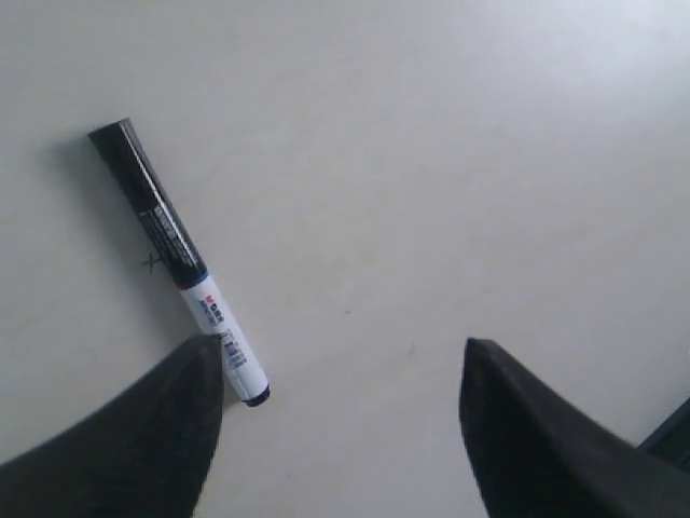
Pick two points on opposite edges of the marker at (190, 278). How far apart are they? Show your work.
Physical span ≈ 14.5 cm
Edges: (108, 125), (258, 405)
Apparent span = √((258 − 108)² + (405 − 125)²) = 318 px
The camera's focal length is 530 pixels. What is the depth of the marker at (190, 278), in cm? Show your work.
Depth = focal length × physical span / apparent span = 530 × 14.5 / 318 = 24.2 cm
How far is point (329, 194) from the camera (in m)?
0.27
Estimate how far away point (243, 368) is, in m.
0.26
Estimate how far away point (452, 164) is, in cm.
30.7
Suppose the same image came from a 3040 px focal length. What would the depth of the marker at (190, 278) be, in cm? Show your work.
Depth = focal length × physical span / apparent span = 3040 × 14.5 / 318 = 138.6 cm
